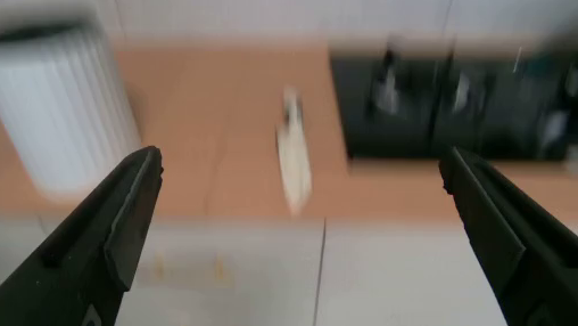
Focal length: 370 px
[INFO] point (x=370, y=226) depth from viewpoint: 19.9 inches
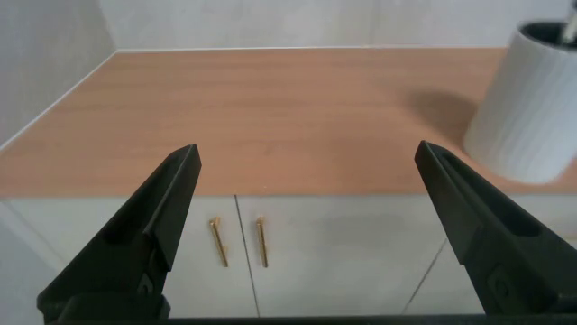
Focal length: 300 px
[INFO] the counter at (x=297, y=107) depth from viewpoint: 24.5 inches
